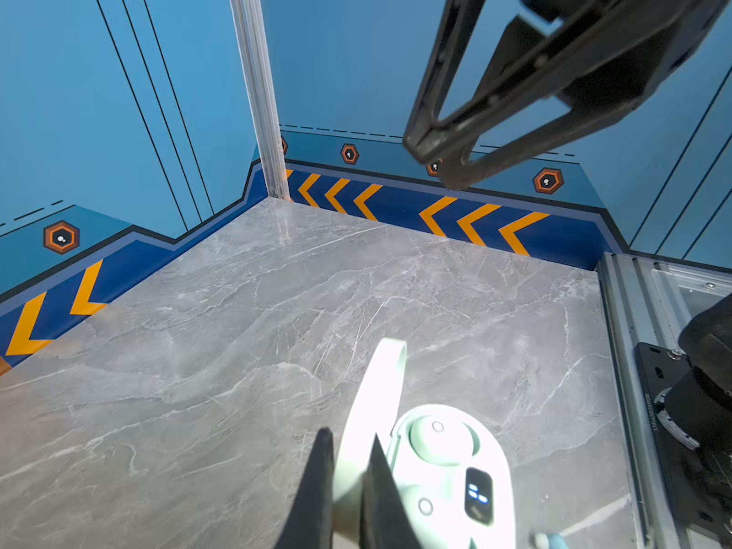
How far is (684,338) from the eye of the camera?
305 mm

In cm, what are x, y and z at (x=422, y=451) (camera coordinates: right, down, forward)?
(1.9, 5.6, 10.7)

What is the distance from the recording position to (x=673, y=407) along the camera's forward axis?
1.103 ft

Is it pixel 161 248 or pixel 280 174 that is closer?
pixel 161 248

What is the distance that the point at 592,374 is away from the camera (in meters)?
0.397

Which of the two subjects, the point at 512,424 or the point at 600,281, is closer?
the point at 512,424

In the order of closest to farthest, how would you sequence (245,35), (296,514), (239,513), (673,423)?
(296,514), (239,513), (673,423), (245,35)

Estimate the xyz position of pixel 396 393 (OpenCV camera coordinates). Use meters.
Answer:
(0.010, 0.037, 0.105)

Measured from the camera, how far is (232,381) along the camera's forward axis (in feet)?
1.246

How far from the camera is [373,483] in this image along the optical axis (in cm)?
7.2

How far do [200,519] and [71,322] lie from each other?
0.398 meters

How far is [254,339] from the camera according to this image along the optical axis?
1.410 feet

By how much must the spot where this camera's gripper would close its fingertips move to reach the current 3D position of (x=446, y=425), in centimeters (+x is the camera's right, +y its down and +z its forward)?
(3.4, 0.2, 1.7)

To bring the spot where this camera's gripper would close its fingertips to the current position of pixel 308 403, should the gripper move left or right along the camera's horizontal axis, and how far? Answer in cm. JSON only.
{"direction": "left", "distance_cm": 6.3}

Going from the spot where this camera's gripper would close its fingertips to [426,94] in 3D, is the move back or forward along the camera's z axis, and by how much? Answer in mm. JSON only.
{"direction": "forward", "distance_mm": 25}

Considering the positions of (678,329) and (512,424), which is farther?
(678,329)

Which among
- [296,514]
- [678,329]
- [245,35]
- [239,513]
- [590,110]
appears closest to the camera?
[296,514]

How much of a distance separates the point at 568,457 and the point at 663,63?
33.7 cm

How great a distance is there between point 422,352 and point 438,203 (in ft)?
1.155

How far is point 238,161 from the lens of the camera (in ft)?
2.290

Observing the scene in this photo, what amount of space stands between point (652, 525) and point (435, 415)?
0.320 m

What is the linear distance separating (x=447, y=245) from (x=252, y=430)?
1.446 ft

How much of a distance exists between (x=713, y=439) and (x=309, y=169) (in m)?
0.757

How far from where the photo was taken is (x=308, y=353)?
0.413 metres

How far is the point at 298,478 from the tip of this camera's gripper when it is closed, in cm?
25.7

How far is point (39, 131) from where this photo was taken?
38.4cm

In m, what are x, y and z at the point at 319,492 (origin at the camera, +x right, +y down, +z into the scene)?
(-0.010, 0.045, 0.067)
